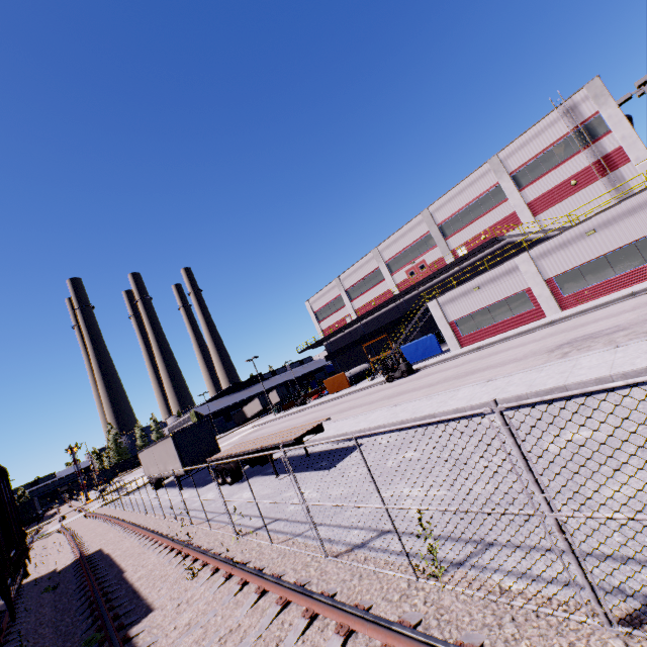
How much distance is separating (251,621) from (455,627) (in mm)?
3304

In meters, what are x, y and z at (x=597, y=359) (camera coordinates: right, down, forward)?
(8.12, 1.06, 9.57)

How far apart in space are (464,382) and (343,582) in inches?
502

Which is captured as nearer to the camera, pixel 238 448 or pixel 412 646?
pixel 412 646

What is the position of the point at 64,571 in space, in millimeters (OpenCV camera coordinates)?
(-10921, 10453, 13625)

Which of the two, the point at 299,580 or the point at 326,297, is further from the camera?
the point at 326,297

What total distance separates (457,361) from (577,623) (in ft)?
72.1

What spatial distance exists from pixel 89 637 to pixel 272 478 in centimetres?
892

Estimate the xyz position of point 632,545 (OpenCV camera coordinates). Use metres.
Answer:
(3.43, 2.46, 3.59)

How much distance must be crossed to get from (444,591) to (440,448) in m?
5.97

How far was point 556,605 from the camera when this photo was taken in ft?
10.7

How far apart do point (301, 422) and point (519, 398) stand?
75.0ft

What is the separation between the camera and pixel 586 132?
2611 cm

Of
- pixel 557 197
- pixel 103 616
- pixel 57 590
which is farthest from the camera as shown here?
pixel 557 197

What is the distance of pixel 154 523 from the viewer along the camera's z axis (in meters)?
14.9

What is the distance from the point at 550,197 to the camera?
93.6 ft

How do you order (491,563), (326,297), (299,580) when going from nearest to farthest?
(491,563)
(299,580)
(326,297)

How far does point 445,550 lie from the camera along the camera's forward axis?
15.7ft

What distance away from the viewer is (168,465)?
2392 centimetres

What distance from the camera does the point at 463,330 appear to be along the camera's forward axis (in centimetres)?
2845

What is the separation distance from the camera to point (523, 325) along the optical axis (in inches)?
984

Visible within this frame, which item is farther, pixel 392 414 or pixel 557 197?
pixel 557 197

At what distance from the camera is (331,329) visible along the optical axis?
46406 mm
